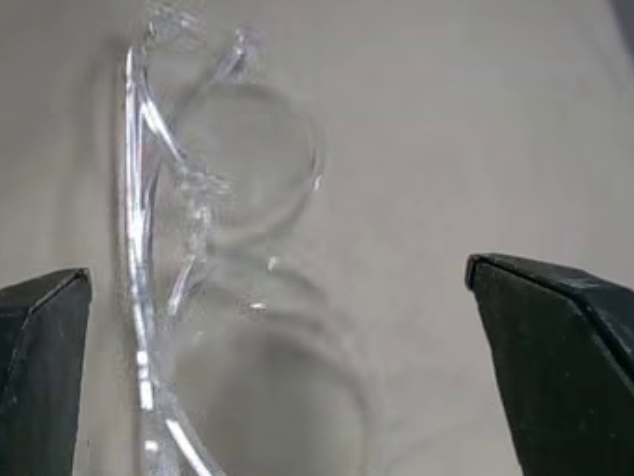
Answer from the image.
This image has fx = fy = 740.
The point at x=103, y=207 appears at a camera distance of 5.9 in.
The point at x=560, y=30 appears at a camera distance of 7.6 in.
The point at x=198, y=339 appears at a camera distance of 5.5 in.
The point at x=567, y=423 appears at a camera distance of 3.3 in.
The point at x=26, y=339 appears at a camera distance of 2.9 in.
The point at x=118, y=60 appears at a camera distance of 6.6 in.
